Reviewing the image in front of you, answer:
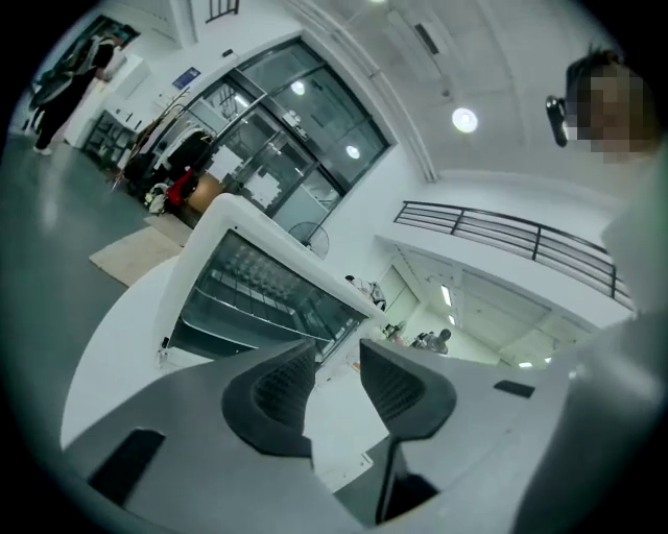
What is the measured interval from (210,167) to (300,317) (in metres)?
3.046

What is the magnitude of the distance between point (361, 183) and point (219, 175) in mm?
2731

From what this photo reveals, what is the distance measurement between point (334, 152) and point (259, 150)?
151.0 cm

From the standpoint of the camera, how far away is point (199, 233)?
125mm

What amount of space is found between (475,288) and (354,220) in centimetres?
299.2

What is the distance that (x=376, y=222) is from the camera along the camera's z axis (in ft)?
11.919

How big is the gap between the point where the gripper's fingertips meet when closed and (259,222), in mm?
139

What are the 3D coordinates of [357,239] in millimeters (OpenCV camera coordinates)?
(480, -595, 3535)

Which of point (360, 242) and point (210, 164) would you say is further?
point (360, 242)

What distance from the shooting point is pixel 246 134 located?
78.78 inches

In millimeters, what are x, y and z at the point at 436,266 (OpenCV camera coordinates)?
(2324, 26, 3286)

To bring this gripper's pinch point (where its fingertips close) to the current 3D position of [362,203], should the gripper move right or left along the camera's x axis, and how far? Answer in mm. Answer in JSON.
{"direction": "right", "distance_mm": 570}

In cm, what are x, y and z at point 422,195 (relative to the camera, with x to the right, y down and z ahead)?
(228.8, -187.0, 369.7)

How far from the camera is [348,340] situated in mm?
332

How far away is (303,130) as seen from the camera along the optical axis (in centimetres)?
234.1

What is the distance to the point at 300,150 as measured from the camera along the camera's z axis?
251.7cm

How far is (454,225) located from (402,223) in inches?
48.15

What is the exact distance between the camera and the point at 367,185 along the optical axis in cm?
320.2

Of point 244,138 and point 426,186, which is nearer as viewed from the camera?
point 244,138

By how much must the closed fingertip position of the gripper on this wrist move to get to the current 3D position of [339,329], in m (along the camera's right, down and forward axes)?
(0.000, 0.099, 0.250)

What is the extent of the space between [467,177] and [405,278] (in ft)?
11.461

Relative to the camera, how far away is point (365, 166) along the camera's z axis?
3378 millimetres

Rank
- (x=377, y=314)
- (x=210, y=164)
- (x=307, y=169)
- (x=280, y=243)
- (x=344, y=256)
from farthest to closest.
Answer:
(x=344, y=256) > (x=307, y=169) > (x=210, y=164) > (x=377, y=314) > (x=280, y=243)

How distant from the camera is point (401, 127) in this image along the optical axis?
2.937 meters

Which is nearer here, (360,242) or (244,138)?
(244,138)

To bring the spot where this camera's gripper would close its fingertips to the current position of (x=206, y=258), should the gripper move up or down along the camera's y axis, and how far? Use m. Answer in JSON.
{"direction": "up", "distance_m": 0.061}

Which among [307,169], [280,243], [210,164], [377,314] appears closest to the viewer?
[280,243]
